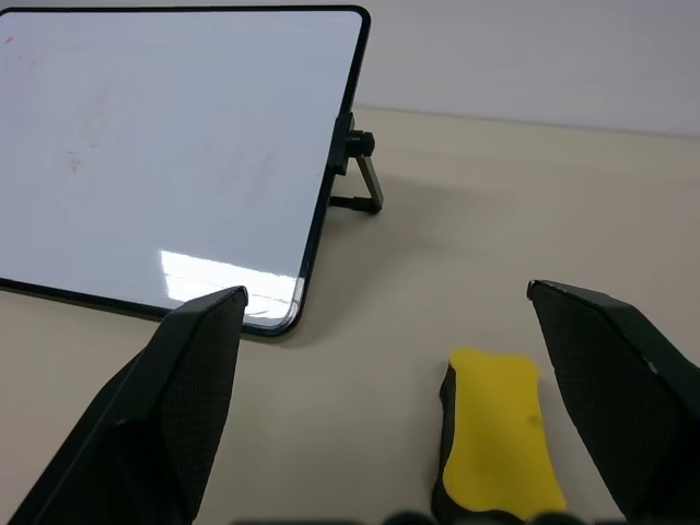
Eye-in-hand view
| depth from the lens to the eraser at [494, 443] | 16 cm |
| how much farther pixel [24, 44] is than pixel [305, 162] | 7 cm |
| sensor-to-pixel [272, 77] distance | 25 cm |
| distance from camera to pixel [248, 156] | 24 cm |
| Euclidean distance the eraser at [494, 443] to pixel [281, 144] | 18 cm |
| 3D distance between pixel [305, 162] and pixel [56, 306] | 17 cm |
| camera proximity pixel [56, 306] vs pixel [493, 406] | Pixel [493, 406] |
